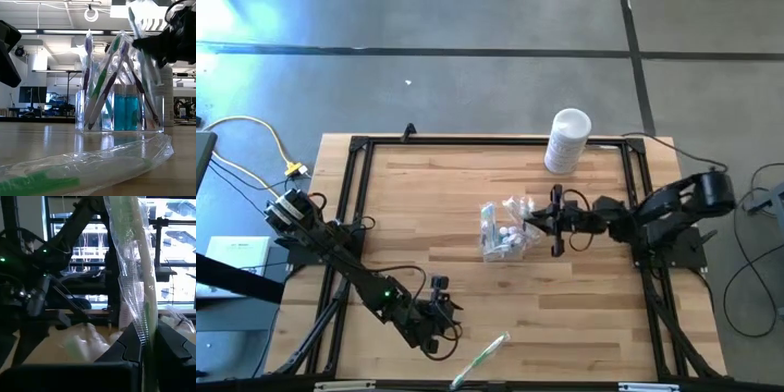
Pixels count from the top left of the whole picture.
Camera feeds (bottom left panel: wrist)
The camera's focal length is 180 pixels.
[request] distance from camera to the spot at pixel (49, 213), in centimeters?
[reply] Somewhere near 332.3 centimeters.
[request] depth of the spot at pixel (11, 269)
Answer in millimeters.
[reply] It's 373 millimeters away.
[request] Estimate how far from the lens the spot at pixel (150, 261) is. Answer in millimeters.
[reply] The depth is 92 millimeters.
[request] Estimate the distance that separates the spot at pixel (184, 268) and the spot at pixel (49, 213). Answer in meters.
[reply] approx 2.671 meters
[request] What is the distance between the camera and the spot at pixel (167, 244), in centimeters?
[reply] It's 322.6 centimeters away.
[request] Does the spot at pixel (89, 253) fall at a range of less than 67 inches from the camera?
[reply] no
